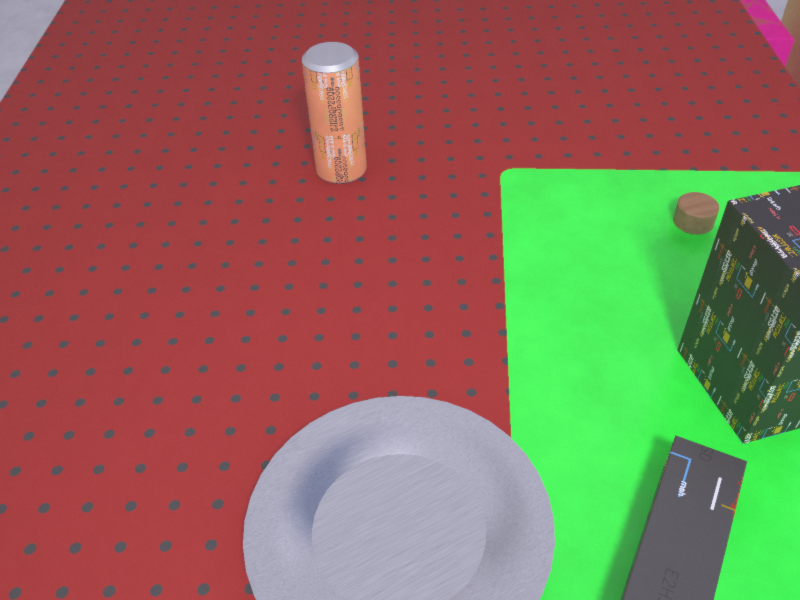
The plate located at x=399, y=509 — depth?
Answer:
approximately 0.549 meters
The can located at x=335, y=111 — depth?
Answer:
approximately 0.749 meters
The cylinder located at x=696, y=213 — depth?
Answer:
approximately 0.729 meters
Point x=417, y=489 — depth?
Answer:
approximately 0.560 meters
Point x=300, y=106 — depth?
Answer:
approximately 0.921 meters
Point x=313, y=587 — depth?
Answer:
approximately 0.508 meters
Point x=495, y=76 vs point x=353, y=151: is the first one farther from the camera?
Answer:
yes
